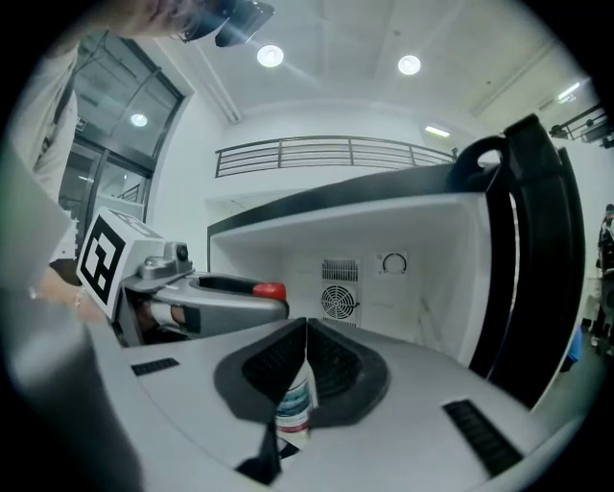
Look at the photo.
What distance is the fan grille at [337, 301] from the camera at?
322 millimeters.
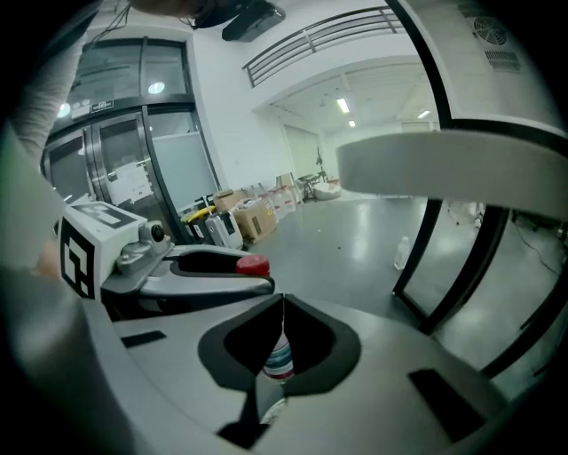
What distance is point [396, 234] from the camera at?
1132 millimeters.
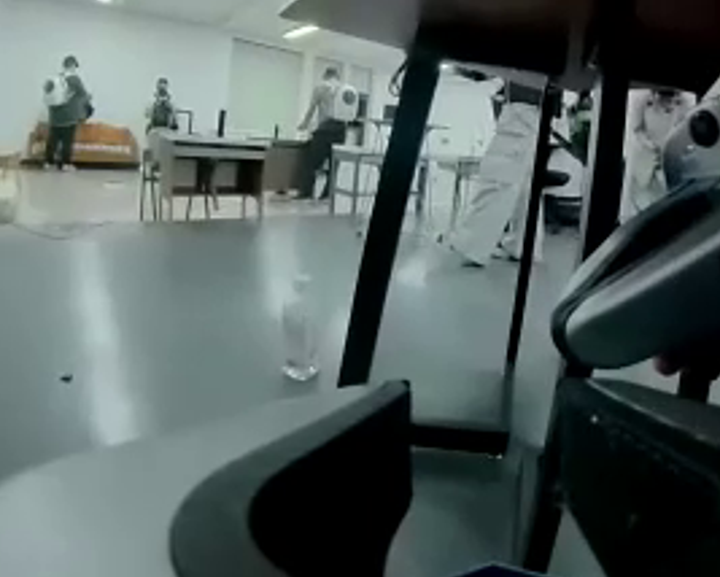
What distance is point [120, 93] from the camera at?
5855 millimeters.
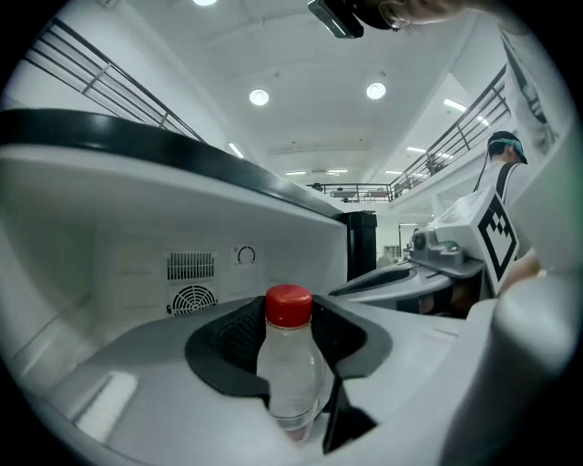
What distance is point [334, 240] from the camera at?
244 millimeters.
